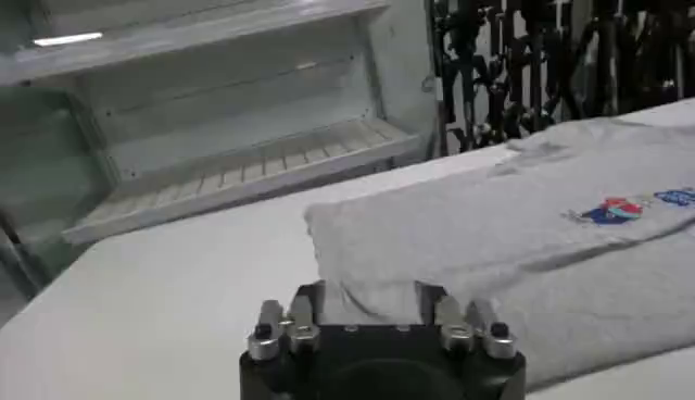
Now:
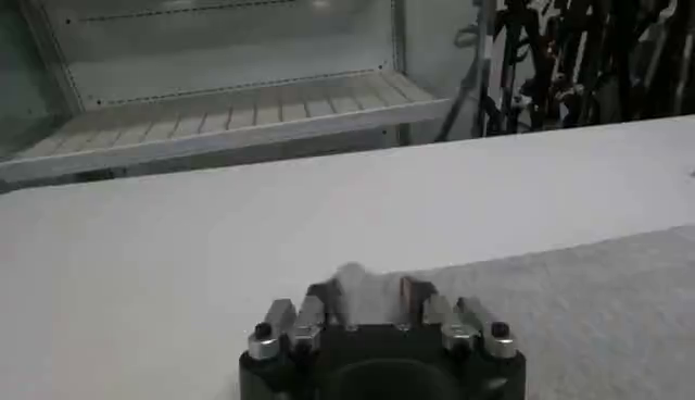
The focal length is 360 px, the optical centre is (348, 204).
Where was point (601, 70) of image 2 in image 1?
[551, 94]
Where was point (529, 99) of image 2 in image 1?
[489, 126]
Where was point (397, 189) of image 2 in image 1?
[373, 199]
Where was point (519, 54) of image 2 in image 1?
[474, 92]
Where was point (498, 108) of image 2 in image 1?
[465, 135]
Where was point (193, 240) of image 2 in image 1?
[240, 246]
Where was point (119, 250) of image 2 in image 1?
[193, 258]
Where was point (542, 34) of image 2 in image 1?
[488, 74]
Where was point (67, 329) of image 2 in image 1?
[176, 298]
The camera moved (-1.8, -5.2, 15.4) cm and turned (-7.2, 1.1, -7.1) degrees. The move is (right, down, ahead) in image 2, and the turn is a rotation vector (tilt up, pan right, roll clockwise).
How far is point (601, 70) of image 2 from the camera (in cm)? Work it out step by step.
Match in image 1: (551, 94)
Lens distortion: small
With the camera's turn undone = (551, 94) rotated by (7.2, -1.1, 7.1) degrees = (566, 71)
Shift in x = 566 − 601 = -35 px
Pixels from centre = 566 − 348 = 218 px
Depth = (focal length × move right − pixels from centre × move ahead) ÷ shift = (360 × (-1.8) − 218 × 15.4) ÷ (-35) = (-648 − 3357.2) ÷ (-35) = -4005.2 ÷ (-35) = 114.4 cm
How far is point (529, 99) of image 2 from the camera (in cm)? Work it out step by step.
Match in image 1: (489, 126)
Lens distortion: small
With the camera's turn undone = (489, 126) rotated by (7.2, -1.1, 7.1) degrees = (497, 96)
Shift in x = 497 − 529 = -32 px
Pixels from centre = 497 − 348 = 149 px
Depth = (focal length × move right − pixels from centre × move ahead) ÷ shift = (360 × (-1.8) − 149 × 15.4) ÷ (-32) = (-648 − 2294.6) ÷ (-32) = -2942.6 ÷ (-32) = 92.0 cm
